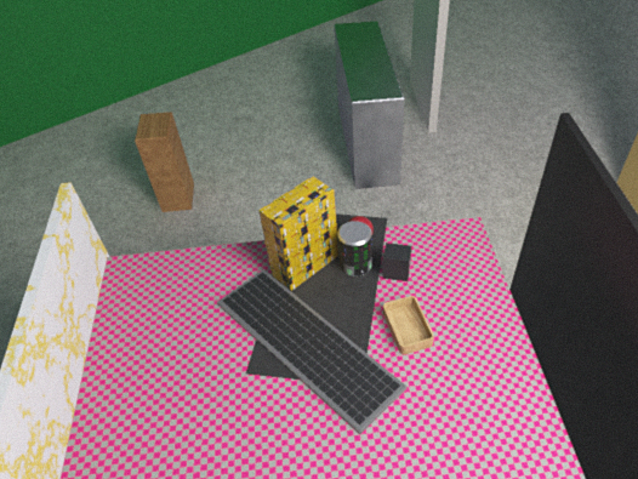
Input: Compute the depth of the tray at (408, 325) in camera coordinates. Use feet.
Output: 3.8 ft
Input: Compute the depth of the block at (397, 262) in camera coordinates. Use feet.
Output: 4.0 ft
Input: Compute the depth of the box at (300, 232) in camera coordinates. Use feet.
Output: 3.9 ft
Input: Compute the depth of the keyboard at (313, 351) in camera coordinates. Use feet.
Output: 3.7 ft
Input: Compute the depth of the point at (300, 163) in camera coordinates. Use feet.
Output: 9.2 ft
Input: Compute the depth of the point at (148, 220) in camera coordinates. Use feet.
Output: 8.5 ft
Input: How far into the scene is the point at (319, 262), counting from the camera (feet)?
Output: 4.2 ft
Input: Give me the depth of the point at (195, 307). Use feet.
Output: 4.1 ft
